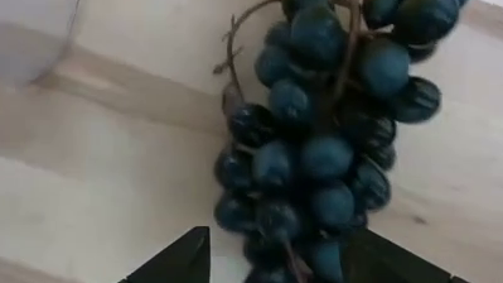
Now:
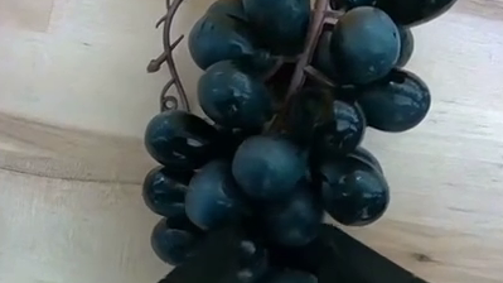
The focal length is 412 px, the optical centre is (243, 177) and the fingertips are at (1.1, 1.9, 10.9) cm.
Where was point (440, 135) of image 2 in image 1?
[450, 128]
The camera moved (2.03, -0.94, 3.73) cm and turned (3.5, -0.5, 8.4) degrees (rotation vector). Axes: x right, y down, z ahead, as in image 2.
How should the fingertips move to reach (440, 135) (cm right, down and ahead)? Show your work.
Same point in image 1: (450, 128)
Lens distortion: small, but the parallax is too slight for a reliable depth
Depth by eye ~ 14.2 cm
Right of the camera = (x - centre x) * depth / focal length = (440 - 243) * 14.2 / 412 = 6.8 cm
Down from the camera = (y - centre y) * depth / focal length = (135 - 177) * 14.2 / 412 = -1.4 cm
From the fingertips = (right, down, depth) - fingertips = (6.8, -1.4, 14.2) - (1.1, 1.9, 10.9) = (5.7, -3.3, 3.3) cm
If I closed now, would that point be between the fingertips? no
